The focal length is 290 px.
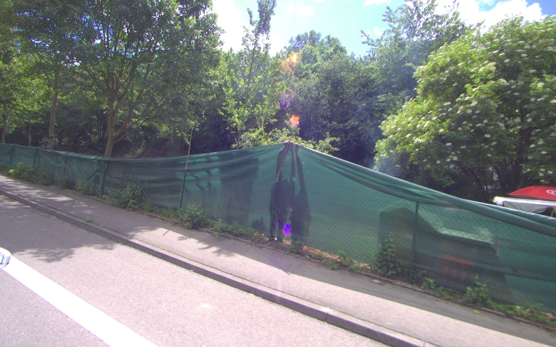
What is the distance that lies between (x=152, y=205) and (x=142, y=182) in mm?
918

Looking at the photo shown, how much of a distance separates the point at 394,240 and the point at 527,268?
5.73 ft

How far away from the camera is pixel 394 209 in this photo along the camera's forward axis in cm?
487

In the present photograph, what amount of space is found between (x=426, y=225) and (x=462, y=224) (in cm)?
49

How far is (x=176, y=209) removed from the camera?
25.0 ft

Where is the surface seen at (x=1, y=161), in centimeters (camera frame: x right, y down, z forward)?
(-1360, -94, 1402)

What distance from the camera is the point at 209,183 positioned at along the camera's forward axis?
712 centimetres

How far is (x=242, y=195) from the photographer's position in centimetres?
655

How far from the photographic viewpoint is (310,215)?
5572 millimetres

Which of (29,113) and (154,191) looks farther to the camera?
(29,113)

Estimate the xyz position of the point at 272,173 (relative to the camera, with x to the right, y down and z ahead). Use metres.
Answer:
(-0.15, -0.17, 6.20)

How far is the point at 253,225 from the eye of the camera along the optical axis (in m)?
6.38

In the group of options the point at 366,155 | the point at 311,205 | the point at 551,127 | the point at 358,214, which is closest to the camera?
the point at 358,214

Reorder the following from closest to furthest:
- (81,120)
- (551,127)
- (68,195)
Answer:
1. (551,127)
2. (68,195)
3. (81,120)

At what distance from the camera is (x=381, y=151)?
36.6 ft

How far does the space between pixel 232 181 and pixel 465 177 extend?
9.44 metres

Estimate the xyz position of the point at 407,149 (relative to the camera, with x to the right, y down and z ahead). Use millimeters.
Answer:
(3814, -904, 8489)

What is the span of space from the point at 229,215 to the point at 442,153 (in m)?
6.19

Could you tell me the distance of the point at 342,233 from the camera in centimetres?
526

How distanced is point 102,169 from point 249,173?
6.07 metres

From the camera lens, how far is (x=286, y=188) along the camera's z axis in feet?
19.5

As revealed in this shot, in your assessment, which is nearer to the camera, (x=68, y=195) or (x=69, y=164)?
(x=68, y=195)

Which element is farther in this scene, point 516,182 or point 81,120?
point 81,120
